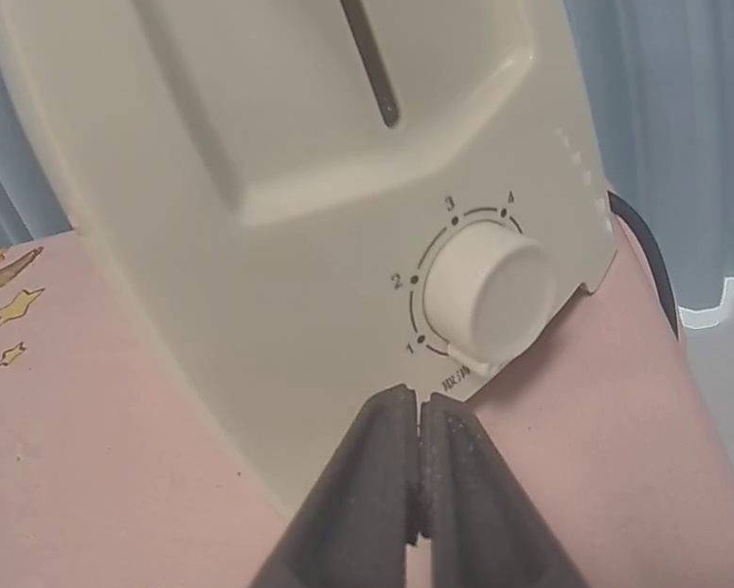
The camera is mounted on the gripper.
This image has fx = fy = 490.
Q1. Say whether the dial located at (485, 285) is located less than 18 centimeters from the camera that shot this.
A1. Yes.

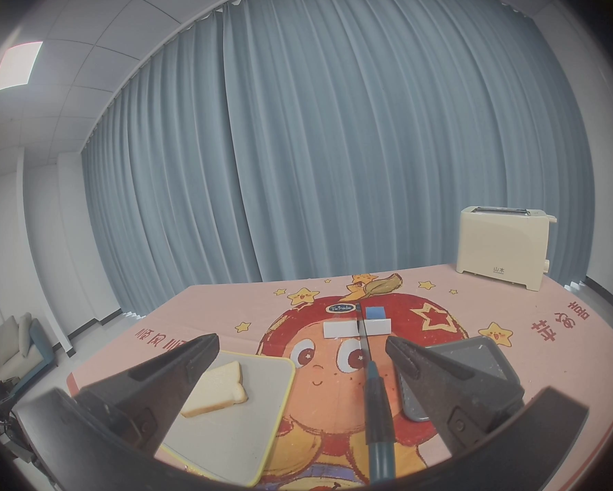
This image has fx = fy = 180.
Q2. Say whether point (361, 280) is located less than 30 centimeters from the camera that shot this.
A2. No.

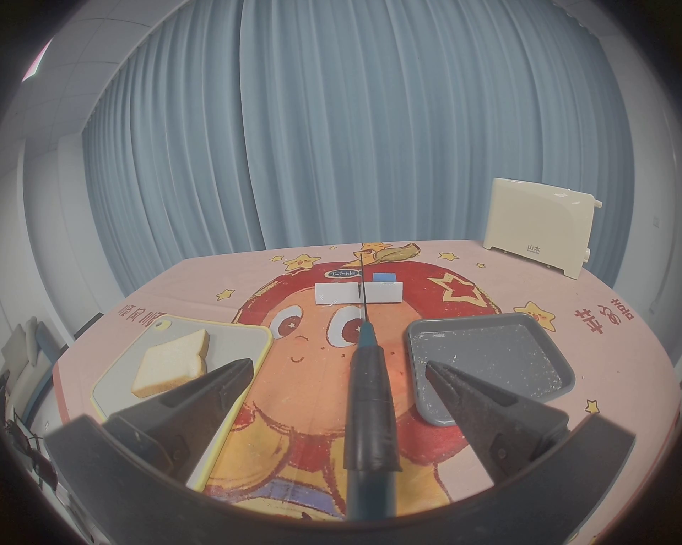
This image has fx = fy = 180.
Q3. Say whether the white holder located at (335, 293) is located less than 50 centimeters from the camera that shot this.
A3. Yes.

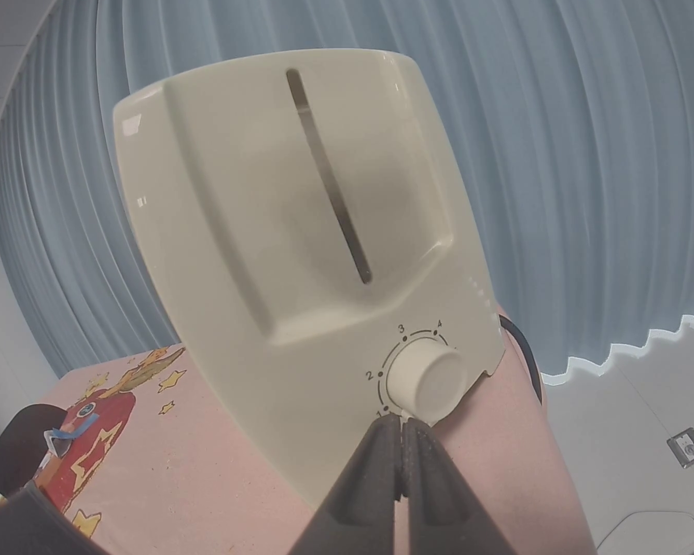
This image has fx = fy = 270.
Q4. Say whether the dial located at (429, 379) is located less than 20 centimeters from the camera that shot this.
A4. Yes.

